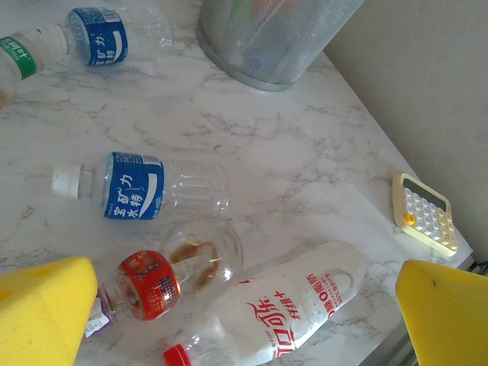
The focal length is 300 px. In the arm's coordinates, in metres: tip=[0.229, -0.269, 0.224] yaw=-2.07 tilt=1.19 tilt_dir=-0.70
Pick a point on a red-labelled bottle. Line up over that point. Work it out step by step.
Red-labelled bottle: pixel (153, 283)
Going straight down, the gripper lands at: (135, 347)
Error right in the image ≈ -0.003 m
Error up in the image ≈ 0.039 m
Image right, in the arm's axes = (cos(yaw), sin(yaw)) = (cos(-2.07), sin(-2.07)) = (-0.479, -0.878)
Image up, in the arm's axes = (-sin(yaw), cos(yaw)) = (0.878, -0.479)
Move = error right × image right + error up × image up = -0.003 × (-0.479, -0.878) + 0.039 × (0.878, -0.479) = (0.036, -0.016) m
Target = tip + move = (0.229, -0.269) + (0.036, -0.016) = (0.265, -0.285) m
Distance to move = √(0.036² + (-0.016)²) = 0.039 m
Lined up already (within 0.02 m)? 0.039 ≥ 0.02, so no
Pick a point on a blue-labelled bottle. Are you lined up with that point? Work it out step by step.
Blue-labelled bottle: pixel (138, 185)
Going straight down, the gripper lands at: (135, 347)
Error right in the image ≈ -0.033 m
Error up in the image ≈ 0.119 m
Image right, in the arm's axes = (cos(yaw), sin(yaw)) = (cos(-2.07), sin(-2.07)) = (-0.479, -0.878)
Image up, in the arm's axes = (-sin(yaw), cos(yaw)) = (0.878, -0.479)
Move = error right × image right + error up × image up = -0.033 × (-0.479, -0.878) + 0.119 × (0.878, -0.479) = (0.120, -0.028) m
Target = tip + move = (0.229, -0.269) + (0.120, -0.028) = (0.349, -0.297) m
Distance to move = √(0.120² + (-0.028)²) = 0.123 m
Lined up (within 0.02 m)? 0.123 ≥ 0.02, so no
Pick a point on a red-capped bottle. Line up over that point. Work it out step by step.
Red-capped bottle: pixel (290, 313)
Going straight down, the gripper lands at: (135, 347)
Error right in the image ≈ 0.124 m
Error up in the image ≈ 0.031 m
Image right, in the arm's axes = (cos(yaw), sin(yaw)) = (cos(-2.07), sin(-2.07)) = (-0.479, -0.878)
Image up, in the arm's axes = (-sin(yaw), cos(yaw)) = (0.878, -0.479)
Move = error right × image right + error up × image up = 0.124 × (-0.479, -0.878) + 0.031 × (0.878, -0.479) = (-0.032, -0.124) m
Target = tip + move = (0.229, -0.269) + (-0.032, -0.124) = (0.197, -0.393) m
Distance to move = √((-0.032)² + (-0.124)²) = 0.128 m
Lined up already (within 0.02 m)? 0.128 ≥ 0.02, so no
